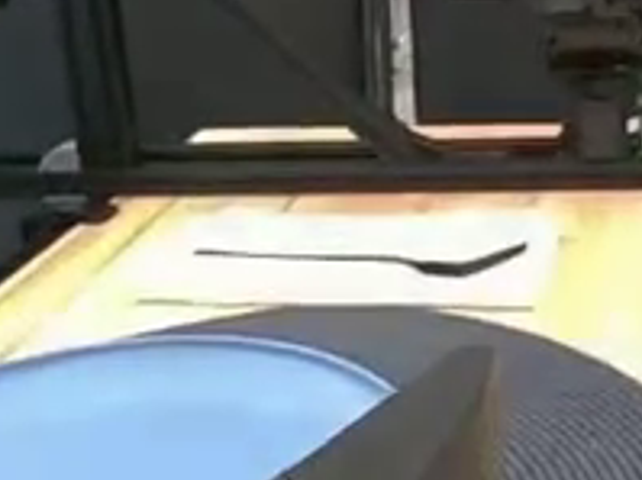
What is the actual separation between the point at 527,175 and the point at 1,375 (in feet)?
1.26

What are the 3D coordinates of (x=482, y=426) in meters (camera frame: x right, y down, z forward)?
(0.014, 0.016, 0.092)

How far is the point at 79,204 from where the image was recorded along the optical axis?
0.81 meters

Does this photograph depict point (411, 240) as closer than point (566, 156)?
Yes

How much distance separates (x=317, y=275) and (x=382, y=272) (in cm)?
3.7

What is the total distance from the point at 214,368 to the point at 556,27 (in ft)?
1.16

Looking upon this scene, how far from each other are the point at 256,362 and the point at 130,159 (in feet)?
1.19

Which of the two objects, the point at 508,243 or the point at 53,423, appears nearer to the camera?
the point at 53,423

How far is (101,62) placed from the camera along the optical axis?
792 mm

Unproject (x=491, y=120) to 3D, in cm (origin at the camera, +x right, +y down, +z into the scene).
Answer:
(25.6, -17.8, 154.7)

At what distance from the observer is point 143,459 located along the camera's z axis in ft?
1.53

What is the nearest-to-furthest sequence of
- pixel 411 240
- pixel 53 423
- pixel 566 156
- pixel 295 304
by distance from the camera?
1. pixel 53 423
2. pixel 295 304
3. pixel 411 240
4. pixel 566 156

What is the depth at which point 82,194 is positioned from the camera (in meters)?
0.82

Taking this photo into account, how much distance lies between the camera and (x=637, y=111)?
76.1cm

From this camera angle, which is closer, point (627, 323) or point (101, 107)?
point (627, 323)

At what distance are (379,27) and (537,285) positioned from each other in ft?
3.33

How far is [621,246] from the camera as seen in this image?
63.5 centimetres

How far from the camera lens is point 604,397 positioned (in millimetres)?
461

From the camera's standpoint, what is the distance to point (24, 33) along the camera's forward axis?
5.328ft

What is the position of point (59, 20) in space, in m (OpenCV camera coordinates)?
(-0.175, -0.153, 0.783)

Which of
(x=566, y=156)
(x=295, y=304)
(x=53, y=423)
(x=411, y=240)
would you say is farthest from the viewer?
(x=566, y=156)

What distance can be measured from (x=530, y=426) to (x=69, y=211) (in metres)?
0.45

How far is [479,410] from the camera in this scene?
8.9 centimetres
